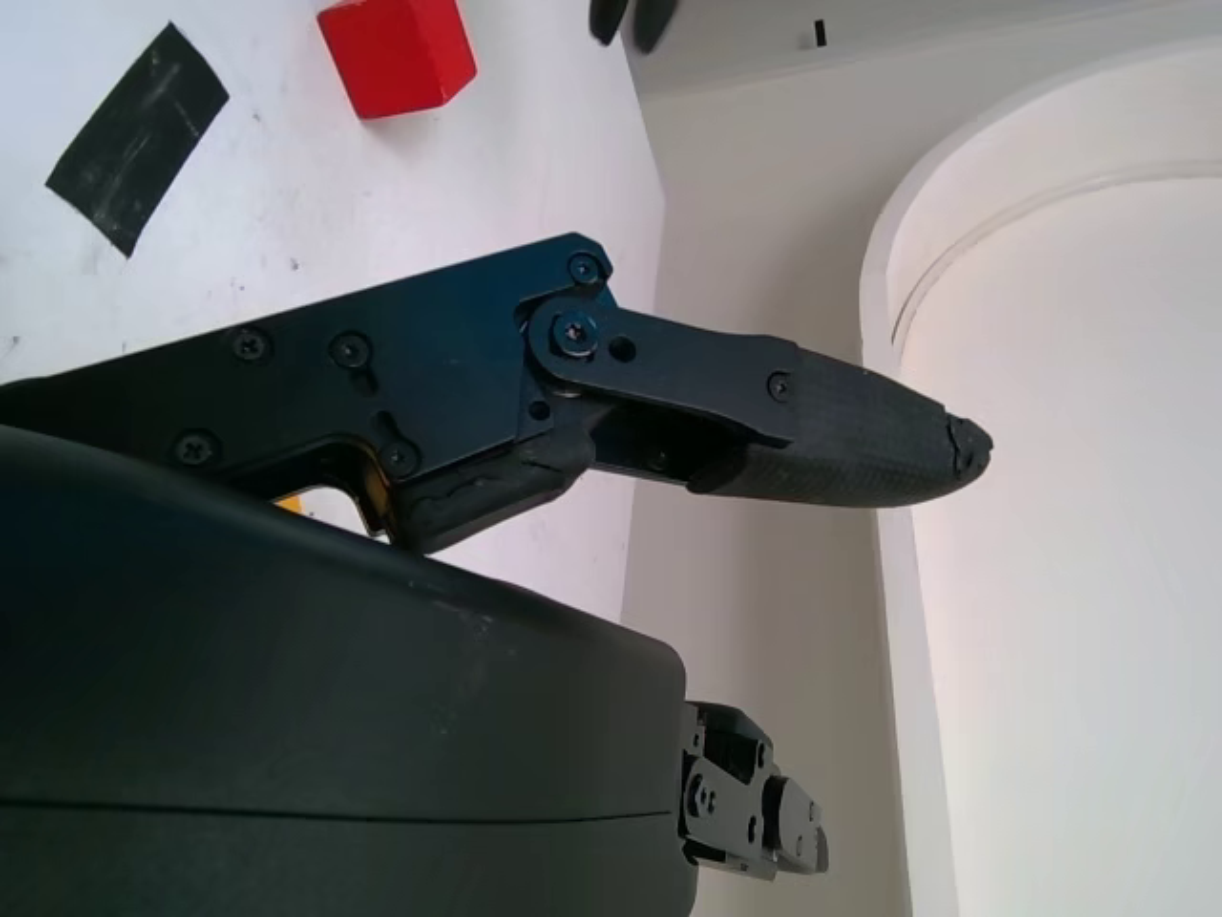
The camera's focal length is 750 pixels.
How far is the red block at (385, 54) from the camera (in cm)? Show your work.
Actual size ≈ 6.2 cm
Endpoints: (338, 70), (463, 30)
Size in pixels = sqrt((463 - 338)^2 + (70 - 30)^2) = 131 px
Depth = focal length * actual size / size in pixels = 750 * 6.2 / 131 = 35.5 cm
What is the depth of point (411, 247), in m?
0.41
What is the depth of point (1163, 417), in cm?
91.5
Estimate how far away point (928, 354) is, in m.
1.05
